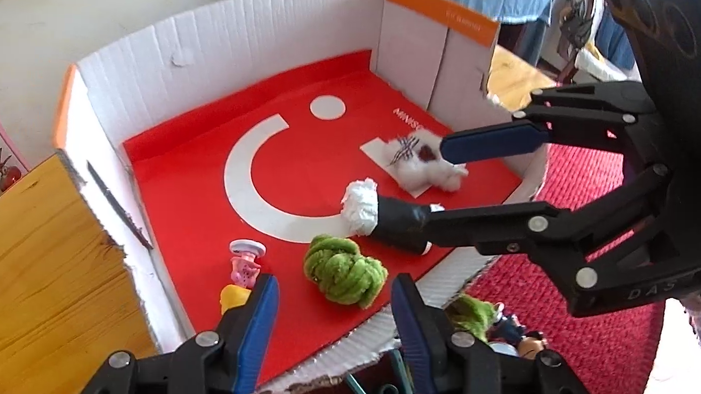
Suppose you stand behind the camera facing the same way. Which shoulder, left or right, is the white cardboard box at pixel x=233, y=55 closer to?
left

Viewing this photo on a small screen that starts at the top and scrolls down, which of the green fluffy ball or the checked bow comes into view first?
the checked bow

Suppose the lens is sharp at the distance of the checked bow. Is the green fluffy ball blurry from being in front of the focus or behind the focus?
in front of the focus

